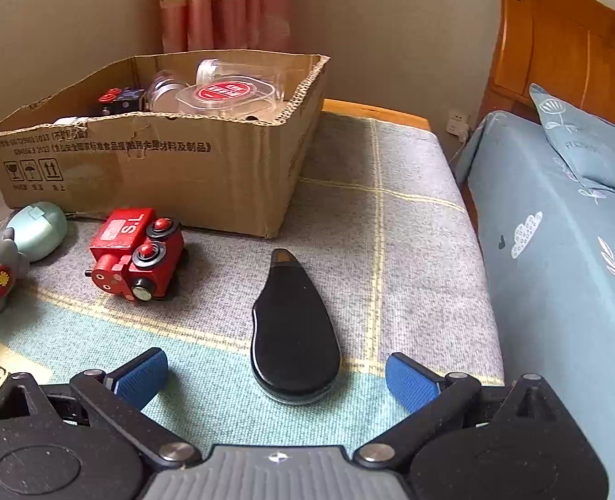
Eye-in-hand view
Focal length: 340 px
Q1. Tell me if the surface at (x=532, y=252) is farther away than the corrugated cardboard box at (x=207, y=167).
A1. yes

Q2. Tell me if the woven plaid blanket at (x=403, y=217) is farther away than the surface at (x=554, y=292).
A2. no

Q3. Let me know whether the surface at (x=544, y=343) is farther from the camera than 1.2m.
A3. no

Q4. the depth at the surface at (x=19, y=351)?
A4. about 0.132m

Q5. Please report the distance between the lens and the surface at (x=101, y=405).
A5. about 0.064m

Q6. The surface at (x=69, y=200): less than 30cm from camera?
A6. yes

